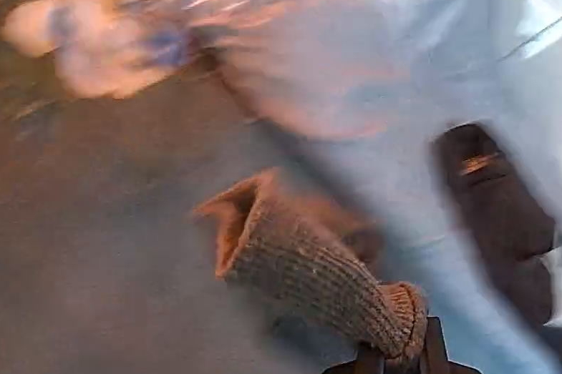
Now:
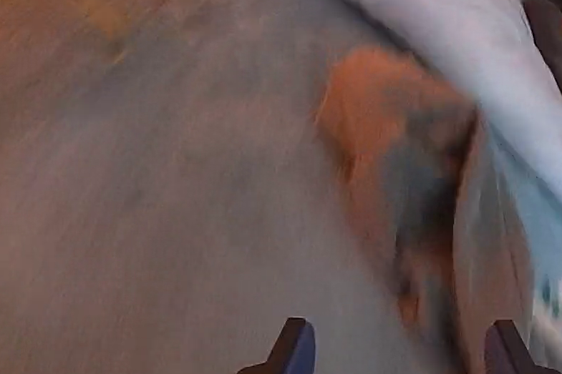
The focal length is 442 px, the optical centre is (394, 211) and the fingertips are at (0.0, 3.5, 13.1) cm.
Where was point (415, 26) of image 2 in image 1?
[345, 179]
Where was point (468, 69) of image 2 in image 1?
[382, 211]
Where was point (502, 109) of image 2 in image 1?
[406, 237]
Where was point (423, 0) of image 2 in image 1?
[352, 158]
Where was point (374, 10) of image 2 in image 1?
[318, 167]
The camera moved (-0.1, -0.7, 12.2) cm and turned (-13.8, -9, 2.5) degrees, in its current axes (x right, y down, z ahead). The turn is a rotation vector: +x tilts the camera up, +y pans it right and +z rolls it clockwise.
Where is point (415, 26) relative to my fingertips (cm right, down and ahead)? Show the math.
Same point in image 1: (345, 179)
Lens distortion: too large to triangulate
Depth by eye ~ 28.9 cm
Right of the camera ~ 1.4 cm
Down from the camera ~ -12.9 cm
From the fingertips = (right, down, depth) - fingertips = (1.4, -12.9, 28.9) - (0.0, 3.5, 13.1) = (1.4, -16.4, 15.8) cm
Would the fingertips close on that exact spot? no
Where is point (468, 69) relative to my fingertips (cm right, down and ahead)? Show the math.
Same point in image 1: (382, 211)
Lens distortion: too large to triangulate
Depth by eye ~ 30.6 cm
Right of the camera ~ 5.3 cm
Down from the camera ~ -10.3 cm
From the fingertips = (right, down, depth) - fingertips = (5.3, -10.3, 30.6) - (0.0, 3.5, 13.1) = (5.3, -13.8, 17.5) cm
Would the fingertips close on that exact spot? no
